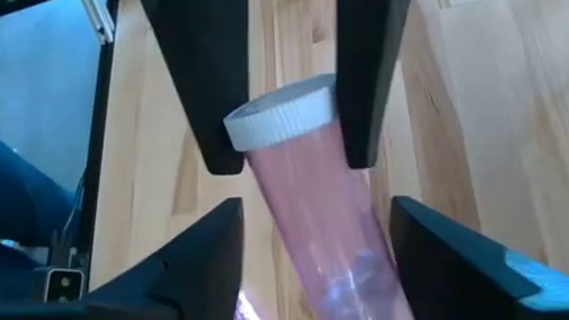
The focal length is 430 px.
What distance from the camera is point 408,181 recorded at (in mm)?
387

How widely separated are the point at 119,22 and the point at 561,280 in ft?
1.98

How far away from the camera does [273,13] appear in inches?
19.13

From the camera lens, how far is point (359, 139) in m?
0.10

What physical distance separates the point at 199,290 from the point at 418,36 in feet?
1.34

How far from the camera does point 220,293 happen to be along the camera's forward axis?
0.08 meters

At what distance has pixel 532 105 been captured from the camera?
0.37m

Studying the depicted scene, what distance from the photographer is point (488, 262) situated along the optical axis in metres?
0.07

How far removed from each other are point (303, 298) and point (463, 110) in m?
0.22

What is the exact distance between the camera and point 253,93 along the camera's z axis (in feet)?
1.52

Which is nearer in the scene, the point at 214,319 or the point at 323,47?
the point at 214,319

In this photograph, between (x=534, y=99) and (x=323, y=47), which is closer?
(x=534, y=99)

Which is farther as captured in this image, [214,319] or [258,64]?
[258,64]

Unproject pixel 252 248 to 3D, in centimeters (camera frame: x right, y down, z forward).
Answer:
(-3.1, 8.6, 41.8)

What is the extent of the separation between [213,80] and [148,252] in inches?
15.40

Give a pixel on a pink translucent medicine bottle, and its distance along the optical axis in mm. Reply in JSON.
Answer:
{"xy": [321, 238], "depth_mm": 105}

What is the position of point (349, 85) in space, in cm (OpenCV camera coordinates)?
(1.5, -1.7, 9.5)

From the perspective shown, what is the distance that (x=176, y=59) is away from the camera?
3.96 inches
